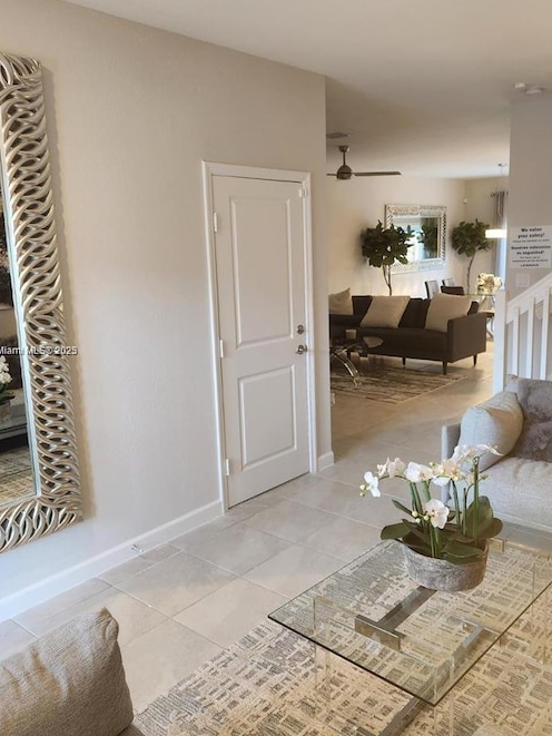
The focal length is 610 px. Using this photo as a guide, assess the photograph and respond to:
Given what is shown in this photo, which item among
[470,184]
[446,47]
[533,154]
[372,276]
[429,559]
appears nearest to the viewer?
[429,559]

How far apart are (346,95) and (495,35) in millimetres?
1333

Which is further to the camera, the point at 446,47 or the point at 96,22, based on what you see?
the point at 446,47

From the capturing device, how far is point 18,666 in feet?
4.61

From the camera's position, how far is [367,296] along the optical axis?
8475 mm

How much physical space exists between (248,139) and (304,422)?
6.12 ft

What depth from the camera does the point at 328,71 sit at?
3737mm

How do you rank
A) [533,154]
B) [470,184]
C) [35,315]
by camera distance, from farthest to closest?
[470,184] > [533,154] > [35,315]

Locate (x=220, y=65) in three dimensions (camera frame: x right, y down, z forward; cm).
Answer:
(-30, -166, 330)

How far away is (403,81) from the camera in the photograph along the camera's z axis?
13.0 ft

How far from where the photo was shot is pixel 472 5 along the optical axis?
107 inches

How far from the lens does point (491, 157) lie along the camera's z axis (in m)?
8.10

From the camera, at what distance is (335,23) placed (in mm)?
2904

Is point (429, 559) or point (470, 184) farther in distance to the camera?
point (470, 184)

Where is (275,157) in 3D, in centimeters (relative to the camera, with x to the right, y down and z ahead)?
(0, -129, 370)

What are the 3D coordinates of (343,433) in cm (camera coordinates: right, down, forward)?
(57, 55, 516)

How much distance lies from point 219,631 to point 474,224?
1013cm

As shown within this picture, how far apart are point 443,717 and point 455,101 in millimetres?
4210

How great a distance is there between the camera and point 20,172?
252 centimetres

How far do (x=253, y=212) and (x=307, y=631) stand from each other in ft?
7.93

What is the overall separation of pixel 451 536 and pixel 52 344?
1.84m

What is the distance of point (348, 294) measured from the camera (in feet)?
27.7

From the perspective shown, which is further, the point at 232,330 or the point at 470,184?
the point at 470,184
